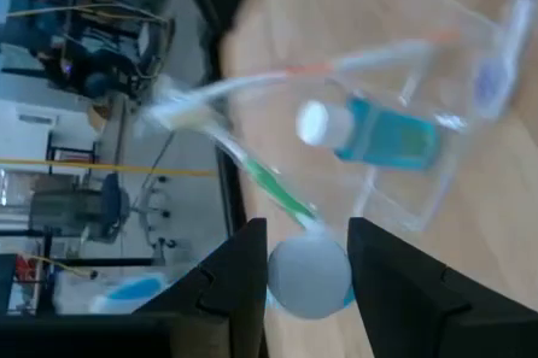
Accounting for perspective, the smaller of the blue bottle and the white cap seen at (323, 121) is the white cap.
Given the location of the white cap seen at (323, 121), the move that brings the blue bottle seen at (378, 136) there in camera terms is 3 centimeters to the left, 1 centimeter up and 1 centimeter back.
